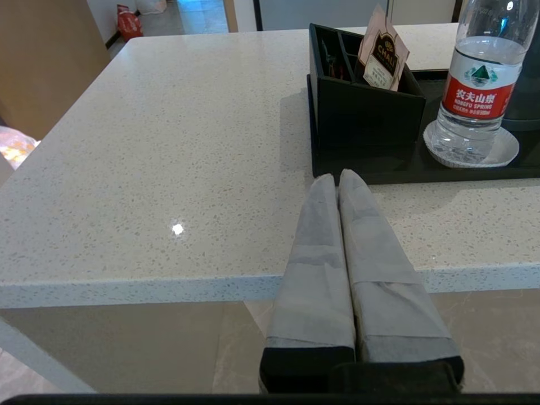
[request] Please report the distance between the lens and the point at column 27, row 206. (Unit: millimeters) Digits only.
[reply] 411
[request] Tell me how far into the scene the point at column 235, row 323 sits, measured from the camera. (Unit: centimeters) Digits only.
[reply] 123
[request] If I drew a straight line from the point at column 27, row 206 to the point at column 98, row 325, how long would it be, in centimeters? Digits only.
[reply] 21
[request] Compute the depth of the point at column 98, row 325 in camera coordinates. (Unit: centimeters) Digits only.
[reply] 53
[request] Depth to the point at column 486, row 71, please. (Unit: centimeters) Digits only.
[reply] 31
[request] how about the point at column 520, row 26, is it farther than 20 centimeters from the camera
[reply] Yes
